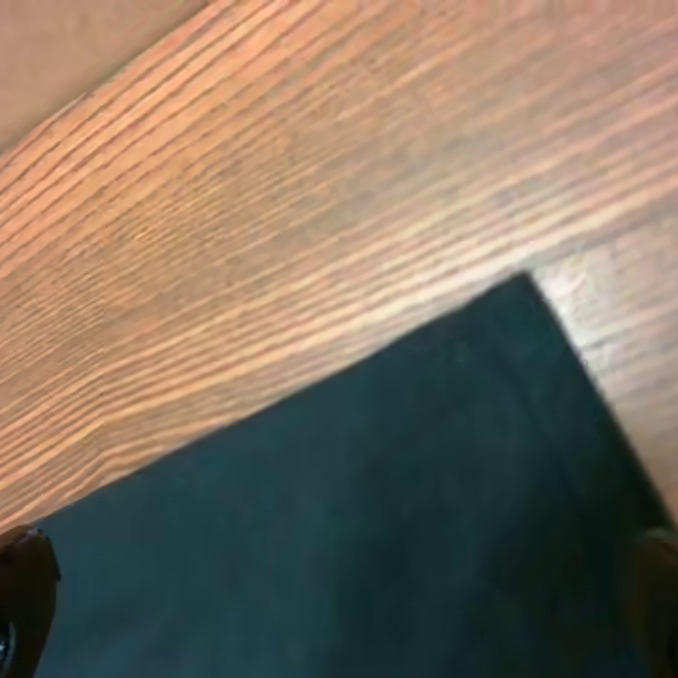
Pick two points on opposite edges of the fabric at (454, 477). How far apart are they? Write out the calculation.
True span ~ 18.9 cm
Edges: (129, 477), (645, 477)
Span in the image = 645 - 129 = 516 px
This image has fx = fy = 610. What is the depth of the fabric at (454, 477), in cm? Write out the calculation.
Distance = focal length * true span / span in the image = 610 * 18.9 / 516 = 22.3 cm
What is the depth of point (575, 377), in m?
0.192
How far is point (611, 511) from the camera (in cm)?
18.3
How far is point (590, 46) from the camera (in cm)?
20.6
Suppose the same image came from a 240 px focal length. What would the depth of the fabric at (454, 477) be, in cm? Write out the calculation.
Distance = focal length * true span / span in the image = 240 * 18.9 / 516 = 8.8 cm
